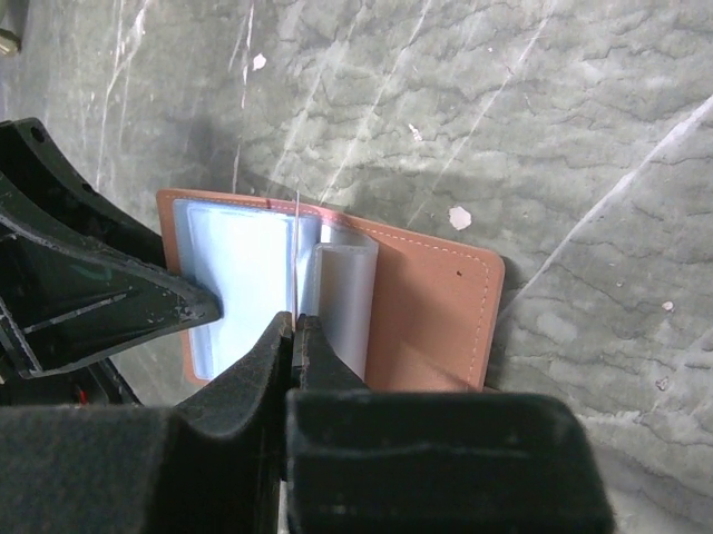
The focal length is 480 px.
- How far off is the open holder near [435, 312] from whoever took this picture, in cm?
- About 15 cm.
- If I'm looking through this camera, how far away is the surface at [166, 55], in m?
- About 0.25 m.
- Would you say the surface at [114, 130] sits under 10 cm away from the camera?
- No.
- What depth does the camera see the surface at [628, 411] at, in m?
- About 0.12 m.
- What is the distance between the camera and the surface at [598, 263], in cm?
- About 12 cm.
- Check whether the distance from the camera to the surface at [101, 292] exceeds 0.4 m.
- No.
